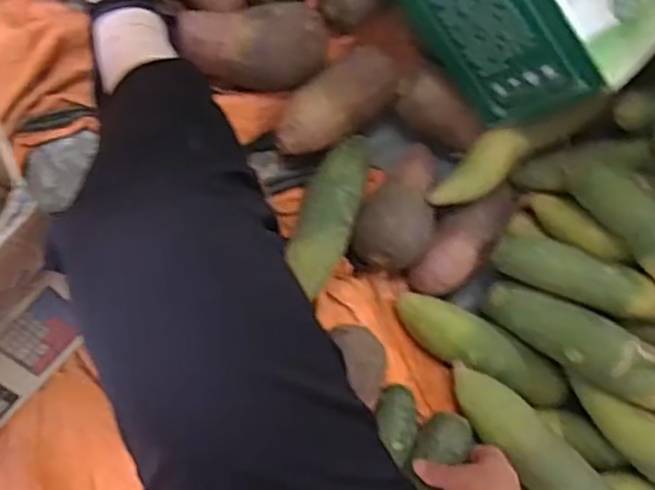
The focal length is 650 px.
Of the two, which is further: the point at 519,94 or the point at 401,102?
the point at 401,102

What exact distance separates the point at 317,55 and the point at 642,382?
438 millimetres

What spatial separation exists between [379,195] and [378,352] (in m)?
0.160

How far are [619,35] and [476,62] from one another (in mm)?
110

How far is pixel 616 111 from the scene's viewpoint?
0.713m

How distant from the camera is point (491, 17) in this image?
606mm

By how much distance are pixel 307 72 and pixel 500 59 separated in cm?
17.6

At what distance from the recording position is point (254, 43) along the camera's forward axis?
651mm

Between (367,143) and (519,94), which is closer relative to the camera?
(519,94)

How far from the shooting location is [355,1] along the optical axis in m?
0.722

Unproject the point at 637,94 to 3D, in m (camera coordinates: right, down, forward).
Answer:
(0.284, -0.139, 0.717)

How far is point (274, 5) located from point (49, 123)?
26.1 cm

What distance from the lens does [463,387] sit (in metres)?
0.704

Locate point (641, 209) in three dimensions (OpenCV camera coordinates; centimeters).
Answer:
(28.1, -2.8, 68.7)

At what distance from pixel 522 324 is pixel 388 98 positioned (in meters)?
0.269

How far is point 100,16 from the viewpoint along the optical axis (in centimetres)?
57.4

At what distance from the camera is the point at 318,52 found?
0.666 meters

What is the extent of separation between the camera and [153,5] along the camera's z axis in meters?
0.592

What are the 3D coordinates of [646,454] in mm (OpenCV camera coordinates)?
(301, 208, 699)

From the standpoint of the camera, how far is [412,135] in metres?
0.769
